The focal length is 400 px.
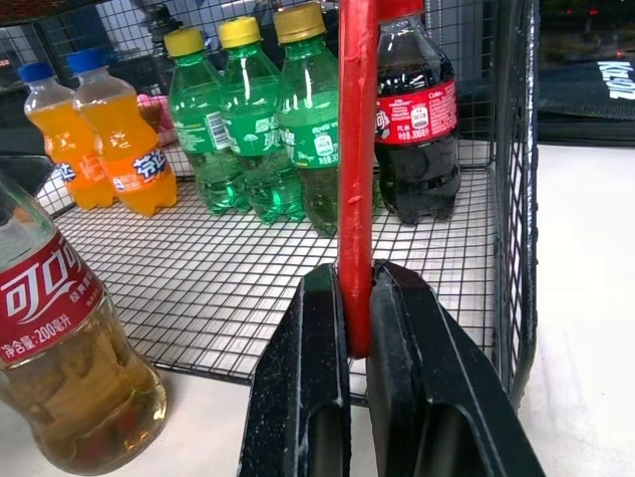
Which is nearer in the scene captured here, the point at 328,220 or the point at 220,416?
the point at 220,416

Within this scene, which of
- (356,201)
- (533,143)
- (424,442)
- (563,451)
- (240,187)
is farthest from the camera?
(240,187)

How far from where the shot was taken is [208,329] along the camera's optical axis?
254 millimetres

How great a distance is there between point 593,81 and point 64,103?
0.540 meters

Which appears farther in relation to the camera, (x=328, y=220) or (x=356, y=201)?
(x=328, y=220)

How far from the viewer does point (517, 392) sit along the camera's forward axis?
0.378 ft

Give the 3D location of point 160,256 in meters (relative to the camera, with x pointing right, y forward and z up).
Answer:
(-0.138, 0.347, -0.016)

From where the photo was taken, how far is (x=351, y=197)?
0.083 metres

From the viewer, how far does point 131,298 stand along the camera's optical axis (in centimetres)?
29.8

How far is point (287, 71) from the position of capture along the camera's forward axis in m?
0.275

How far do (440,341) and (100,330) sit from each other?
16.3cm

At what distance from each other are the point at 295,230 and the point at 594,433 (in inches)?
9.52

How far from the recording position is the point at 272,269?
0.300m

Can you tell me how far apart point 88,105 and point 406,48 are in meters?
0.292

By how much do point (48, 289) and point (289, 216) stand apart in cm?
22.4

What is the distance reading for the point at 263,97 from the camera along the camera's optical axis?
0.303 metres

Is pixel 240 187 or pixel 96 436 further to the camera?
pixel 240 187

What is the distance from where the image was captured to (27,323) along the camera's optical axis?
0.150m

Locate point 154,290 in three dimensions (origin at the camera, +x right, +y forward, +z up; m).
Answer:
(-0.124, 0.302, -0.040)

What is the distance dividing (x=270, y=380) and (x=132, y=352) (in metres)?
0.162

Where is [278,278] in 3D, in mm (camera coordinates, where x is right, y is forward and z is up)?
(-28, 289, -29)

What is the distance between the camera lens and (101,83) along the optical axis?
0.366m

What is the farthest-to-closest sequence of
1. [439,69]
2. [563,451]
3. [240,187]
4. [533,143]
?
[240,187] > [439,69] > [563,451] > [533,143]
